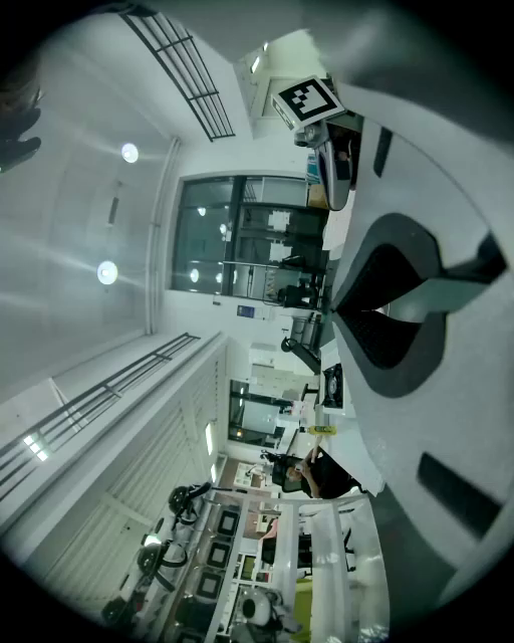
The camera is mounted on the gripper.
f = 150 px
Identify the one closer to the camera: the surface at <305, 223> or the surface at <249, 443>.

surface at <305, 223>

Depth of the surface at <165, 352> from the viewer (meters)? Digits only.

3.11

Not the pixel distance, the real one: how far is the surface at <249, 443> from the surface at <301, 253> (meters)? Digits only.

6.76

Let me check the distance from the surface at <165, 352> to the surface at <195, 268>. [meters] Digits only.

2.45

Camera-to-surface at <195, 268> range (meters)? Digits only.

4.16

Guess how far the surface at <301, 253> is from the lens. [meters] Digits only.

3.62

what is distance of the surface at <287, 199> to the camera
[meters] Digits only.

3.43

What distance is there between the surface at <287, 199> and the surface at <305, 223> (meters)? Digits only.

0.84

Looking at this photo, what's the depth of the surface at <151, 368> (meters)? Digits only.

2.45

